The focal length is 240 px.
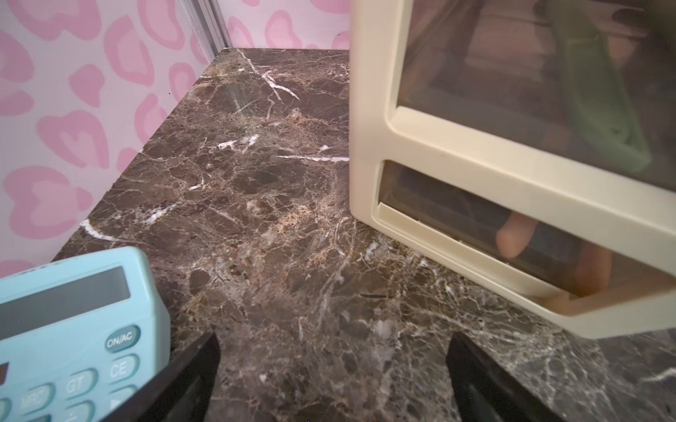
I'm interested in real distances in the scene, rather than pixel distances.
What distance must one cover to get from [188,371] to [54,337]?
0.123 metres

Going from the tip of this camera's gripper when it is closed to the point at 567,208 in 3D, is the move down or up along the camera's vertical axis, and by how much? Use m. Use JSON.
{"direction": "up", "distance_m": 0.051}

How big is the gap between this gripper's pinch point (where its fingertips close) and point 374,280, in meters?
0.076

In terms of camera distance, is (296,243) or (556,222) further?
(296,243)

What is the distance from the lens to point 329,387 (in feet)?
0.444

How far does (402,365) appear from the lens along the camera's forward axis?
0.138m

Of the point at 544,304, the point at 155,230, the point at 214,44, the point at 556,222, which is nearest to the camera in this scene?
the point at 556,222

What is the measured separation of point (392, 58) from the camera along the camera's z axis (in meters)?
0.088

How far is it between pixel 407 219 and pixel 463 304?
0.203 ft

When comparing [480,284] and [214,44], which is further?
[214,44]

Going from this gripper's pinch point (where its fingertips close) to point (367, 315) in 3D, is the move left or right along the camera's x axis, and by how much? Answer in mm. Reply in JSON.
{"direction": "right", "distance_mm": 24}

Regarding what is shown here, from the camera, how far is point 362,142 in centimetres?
12.4

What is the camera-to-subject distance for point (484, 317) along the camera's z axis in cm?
14.8

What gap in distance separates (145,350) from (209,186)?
5.17 inches

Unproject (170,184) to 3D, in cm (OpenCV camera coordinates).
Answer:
(-15.4, -2.4, 22.8)

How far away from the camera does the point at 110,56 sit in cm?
26.5

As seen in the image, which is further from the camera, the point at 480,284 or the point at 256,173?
the point at 256,173

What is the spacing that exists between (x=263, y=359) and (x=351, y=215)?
11.2 cm

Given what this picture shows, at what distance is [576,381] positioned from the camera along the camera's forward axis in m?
0.129

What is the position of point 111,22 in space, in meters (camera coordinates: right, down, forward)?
(-0.243, -0.196, 0.262)

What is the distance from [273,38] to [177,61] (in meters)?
0.142

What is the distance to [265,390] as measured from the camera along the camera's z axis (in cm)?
13.7

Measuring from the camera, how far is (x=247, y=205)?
207mm

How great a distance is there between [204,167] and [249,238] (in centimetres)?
9.8

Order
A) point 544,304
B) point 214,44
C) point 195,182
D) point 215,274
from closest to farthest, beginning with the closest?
point 544,304
point 215,274
point 195,182
point 214,44

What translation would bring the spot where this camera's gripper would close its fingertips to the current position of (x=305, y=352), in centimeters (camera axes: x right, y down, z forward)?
(-1.5, 3.2, 5.0)

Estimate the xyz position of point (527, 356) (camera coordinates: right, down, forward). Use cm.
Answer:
(11.4, 7.9, 13.6)
